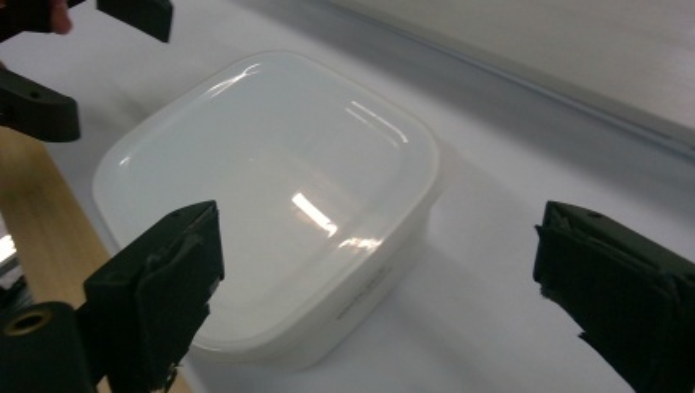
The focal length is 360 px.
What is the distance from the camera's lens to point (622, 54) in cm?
20.9

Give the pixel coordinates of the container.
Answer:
(271, 189)

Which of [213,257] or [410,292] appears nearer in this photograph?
[213,257]

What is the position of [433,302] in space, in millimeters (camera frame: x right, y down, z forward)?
(40, 49, 164)

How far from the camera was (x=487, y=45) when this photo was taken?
9.15 inches

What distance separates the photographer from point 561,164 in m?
0.193

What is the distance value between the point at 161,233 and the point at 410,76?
8.56 inches

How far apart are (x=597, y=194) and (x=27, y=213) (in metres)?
0.357

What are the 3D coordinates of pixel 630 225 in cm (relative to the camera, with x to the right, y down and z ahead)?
(13.6, 1.4, 16.9)

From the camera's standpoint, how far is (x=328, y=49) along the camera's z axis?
0.282m

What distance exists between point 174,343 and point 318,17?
309mm

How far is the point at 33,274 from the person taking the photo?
21.8cm

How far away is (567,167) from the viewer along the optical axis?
19.1 centimetres

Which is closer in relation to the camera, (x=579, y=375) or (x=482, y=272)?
(x=579, y=375)

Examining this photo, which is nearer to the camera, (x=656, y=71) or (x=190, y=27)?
(x=656, y=71)

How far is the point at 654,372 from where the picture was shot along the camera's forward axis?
60 millimetres

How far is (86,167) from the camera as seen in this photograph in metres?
0.249

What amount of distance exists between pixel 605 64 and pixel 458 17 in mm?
101
